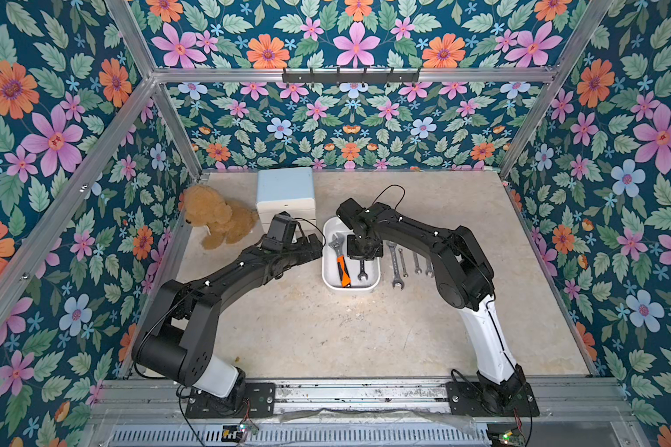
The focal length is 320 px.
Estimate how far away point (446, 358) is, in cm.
81.6
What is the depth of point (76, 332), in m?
0.716
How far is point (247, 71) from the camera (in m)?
0.952
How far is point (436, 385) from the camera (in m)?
0.782
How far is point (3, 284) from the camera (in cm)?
52.6
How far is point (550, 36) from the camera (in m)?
0.880
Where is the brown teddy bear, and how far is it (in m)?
(224, 219), 0.921 m
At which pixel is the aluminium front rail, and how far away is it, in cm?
(114, 412), 74.0 cm
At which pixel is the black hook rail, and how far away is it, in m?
(312, 78), 0.937 m
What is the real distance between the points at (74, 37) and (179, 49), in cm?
25.3
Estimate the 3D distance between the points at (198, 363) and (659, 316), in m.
0.911
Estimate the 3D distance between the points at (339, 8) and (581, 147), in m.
0.752
